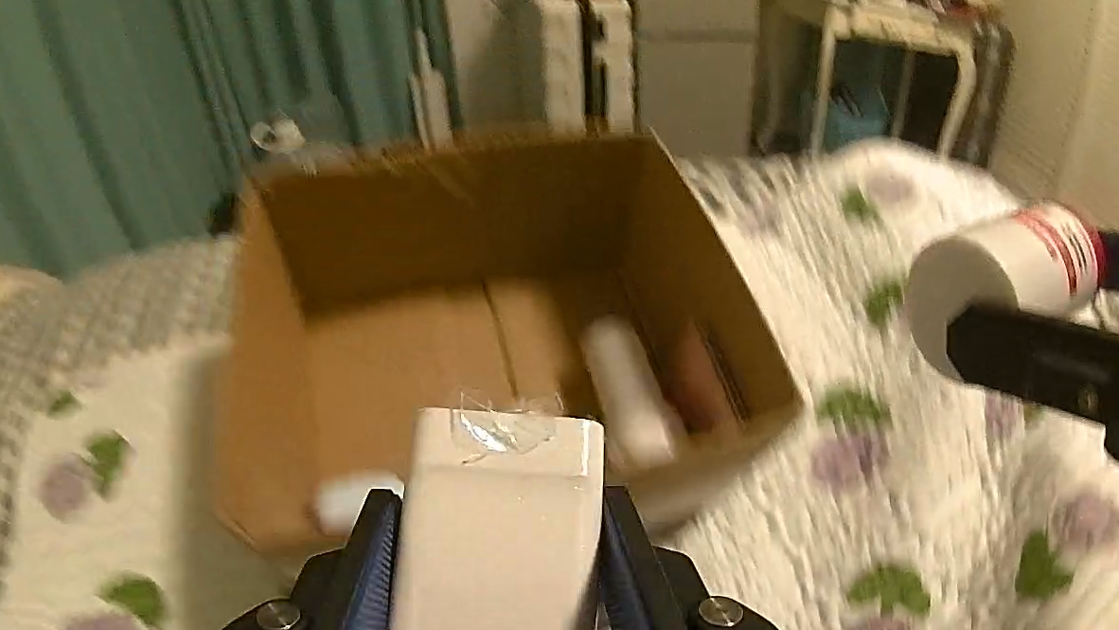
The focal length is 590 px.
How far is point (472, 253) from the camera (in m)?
0.344
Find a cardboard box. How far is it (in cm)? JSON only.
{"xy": [393, 283], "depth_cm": 34.9}
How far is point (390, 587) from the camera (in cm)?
9.8
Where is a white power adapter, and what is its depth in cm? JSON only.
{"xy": [493, 591], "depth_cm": 9.5}
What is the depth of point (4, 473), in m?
0.277
